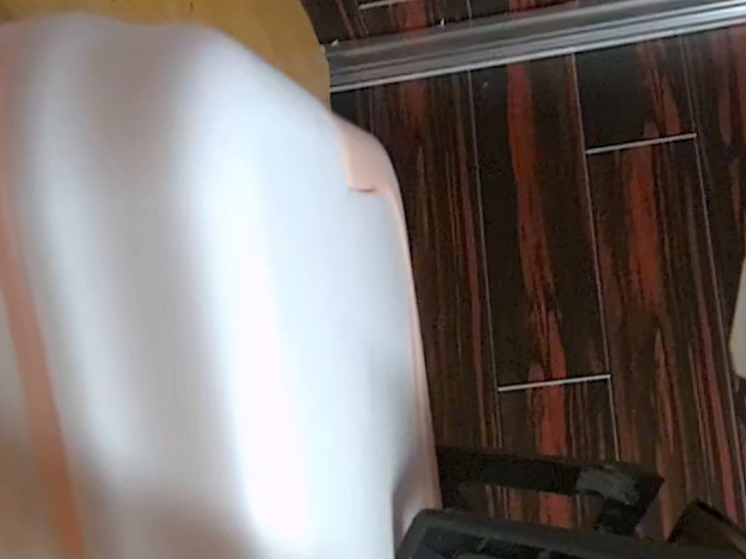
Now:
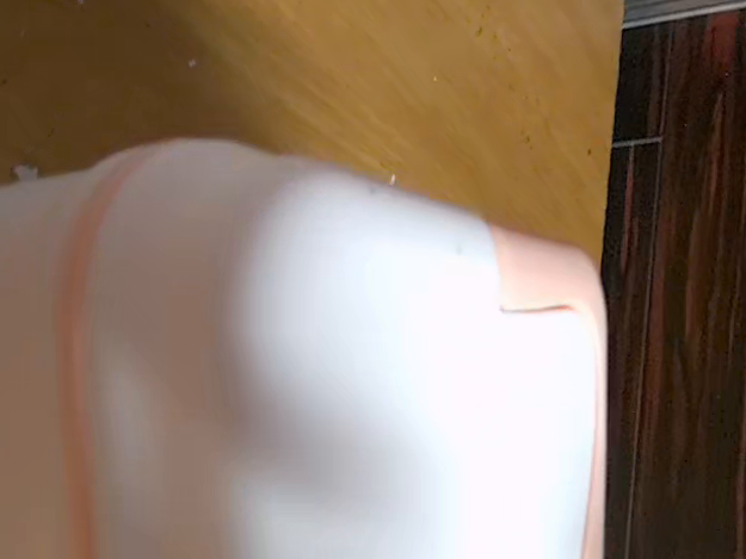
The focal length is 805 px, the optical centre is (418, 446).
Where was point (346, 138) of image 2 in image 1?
hidden
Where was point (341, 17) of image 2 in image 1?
hidden
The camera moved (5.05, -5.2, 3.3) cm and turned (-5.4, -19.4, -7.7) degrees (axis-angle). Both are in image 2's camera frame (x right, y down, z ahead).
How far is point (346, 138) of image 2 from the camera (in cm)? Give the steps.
Match in image 1: hidden, so can't triangulate
Estimated depth ≈ 37.4 cm
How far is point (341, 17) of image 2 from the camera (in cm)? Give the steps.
Match in image 1: hidden, so can't triangulate
Estimated depth ≈ 36.5 cm
